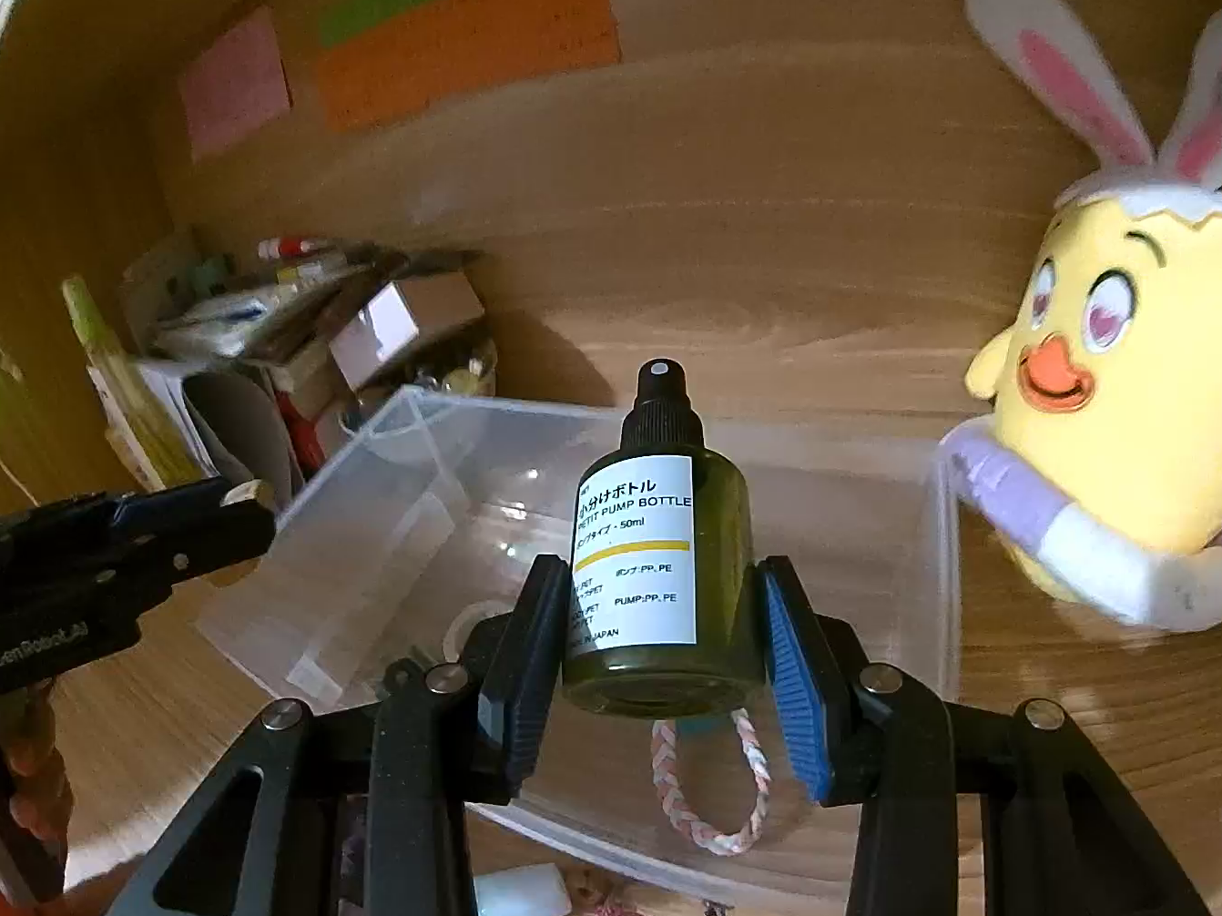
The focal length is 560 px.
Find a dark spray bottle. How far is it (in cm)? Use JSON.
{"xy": [665, 636], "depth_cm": 9.3}
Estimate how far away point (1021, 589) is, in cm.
21.0
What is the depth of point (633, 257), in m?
0.30
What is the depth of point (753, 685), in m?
0.10
